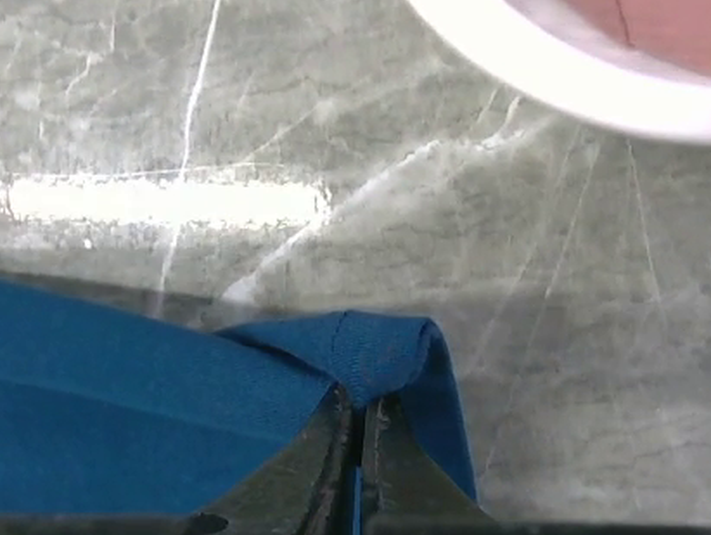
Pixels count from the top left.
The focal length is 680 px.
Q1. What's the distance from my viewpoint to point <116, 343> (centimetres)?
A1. Around 21.0 centimetres

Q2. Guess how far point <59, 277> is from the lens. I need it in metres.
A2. Around 0.231 metres

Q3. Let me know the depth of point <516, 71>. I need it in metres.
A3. Around 0.123 metres

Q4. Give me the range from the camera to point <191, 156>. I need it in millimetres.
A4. Around 221 millimetres

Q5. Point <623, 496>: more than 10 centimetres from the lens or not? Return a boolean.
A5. True

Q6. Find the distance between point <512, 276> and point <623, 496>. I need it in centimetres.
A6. Around 7.7 centimetres

